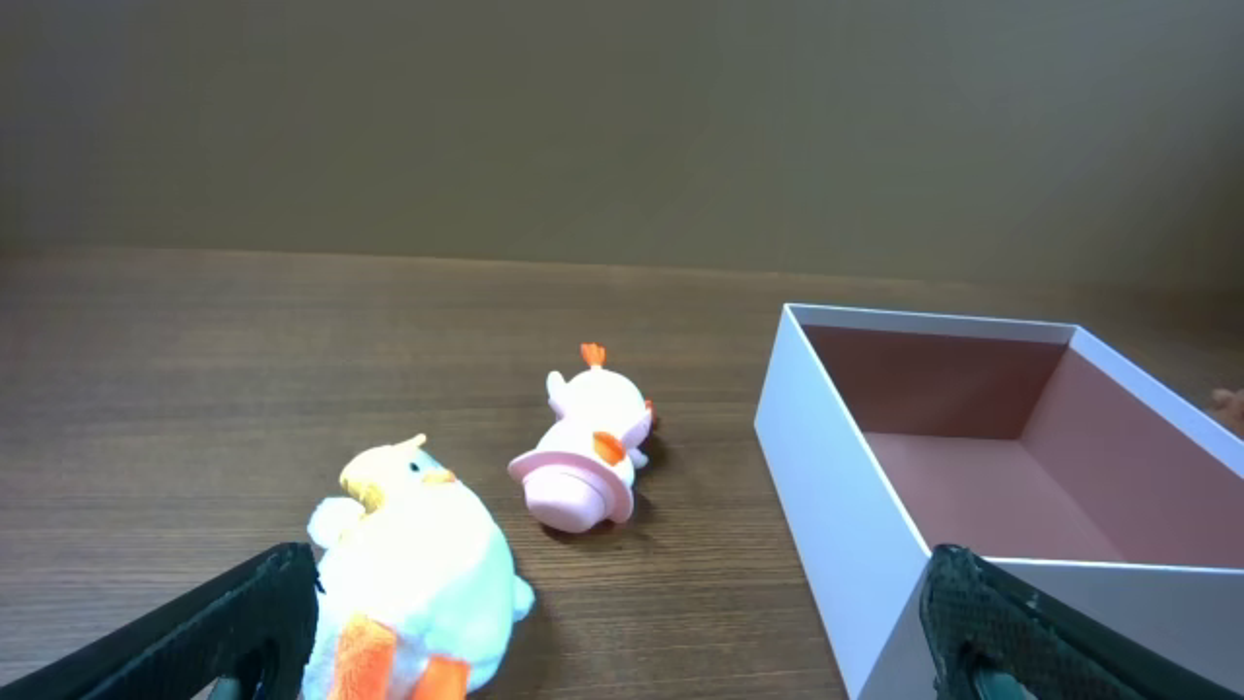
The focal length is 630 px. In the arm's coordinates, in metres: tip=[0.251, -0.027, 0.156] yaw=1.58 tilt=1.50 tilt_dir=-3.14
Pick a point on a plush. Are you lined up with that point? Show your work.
Plush: at (424, 599)
Going straight down, the gripper lands: below the image
Error right in the image ≈ -0.055 m
Error up in the image ≈ 0.074 m
Image right, in the arm's axes = (cos(yaw), sin(yaw)) = (cos(1.58), sin(1.58)) = (-0.009, 1.000)
Image up, in the arm's axes = (-sin(yaw), cos(yaw)) = (-1.000, -0.009)
Move = error right × image right + error up × image up = -0.055 × (-0.009, 1.000) + 0.074 × (-1.000, -0.009) = (-0.074, -0.056) m
Target = tip + move = (0.251, -0.027) + (-0.074, -0.056) = (0.177, -0.083) m
Length of the move = √((-0.074)² + (-0.056)²) = 0.093 m
Lined up (within 0.02 m)? 0.093 ≥ 0.02, so no
